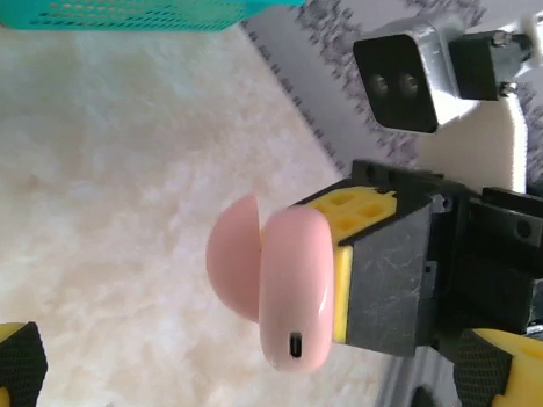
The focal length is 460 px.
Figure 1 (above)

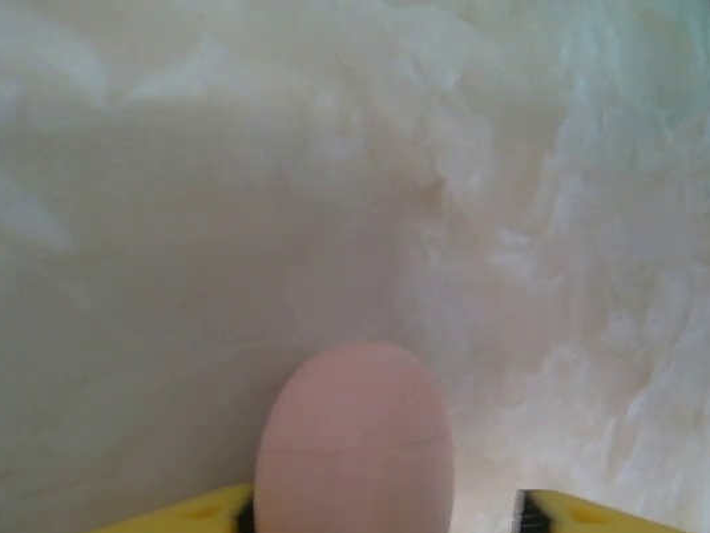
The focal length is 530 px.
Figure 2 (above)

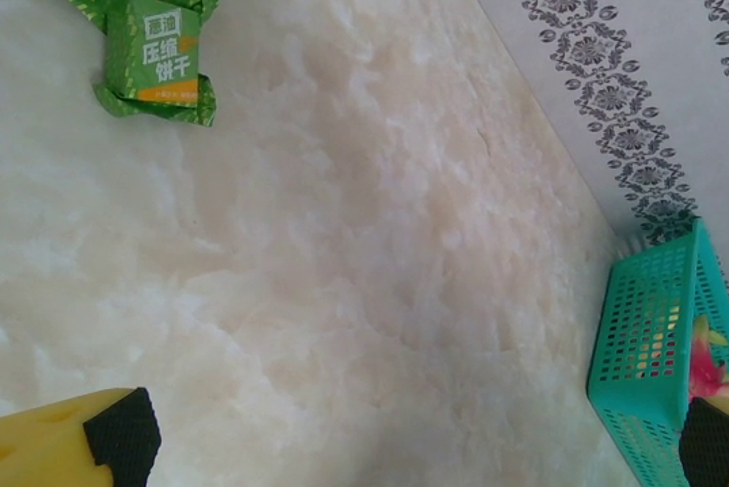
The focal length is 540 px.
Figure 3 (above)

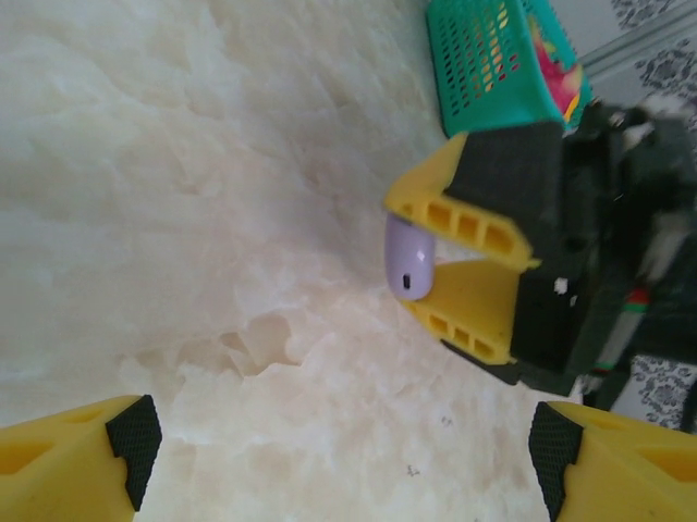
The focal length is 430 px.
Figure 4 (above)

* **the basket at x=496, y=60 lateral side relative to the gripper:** Right.
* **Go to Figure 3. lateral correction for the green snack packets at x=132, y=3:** Left.
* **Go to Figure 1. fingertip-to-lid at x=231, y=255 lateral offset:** Left by 0.006 meters.
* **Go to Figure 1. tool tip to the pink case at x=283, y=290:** 0.031 meters.
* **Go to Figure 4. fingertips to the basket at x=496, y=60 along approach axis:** 0.368 meters.
